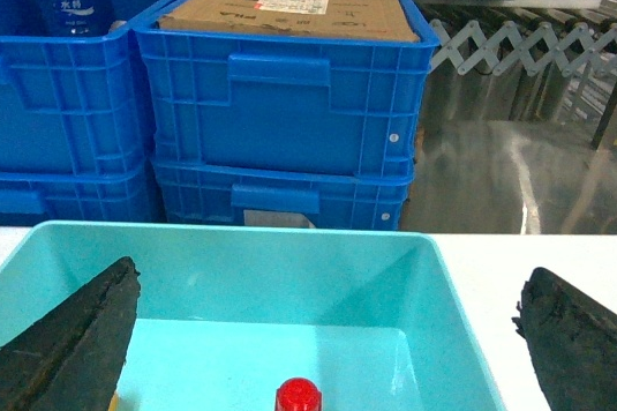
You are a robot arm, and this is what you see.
[request] From the tips of the fingers, how far forward along the approach axis is the red block?
(A) 17.7 cm
(B) 24.9 cm
(C) 12.7 cm
(D) 9.0 cm
[reply] (D)
[request] I want to know how far the blue box is from the camera.
(A) 31.5 cm
(B) 16.0 cm
(C) 62.0 cm
(D) 122.0 cm
[reply] (A)
[request] Shift the hand to face the red block: how much over and up or down?
(A) 0.4 cm left, 19.1 cm down
(B) 0.4 cm left, 19.1 cm up
[reply] (A)
[request] Would the gripper have to move left or right to meet the blue box?
(A) right
(B) left
[reply] (A)
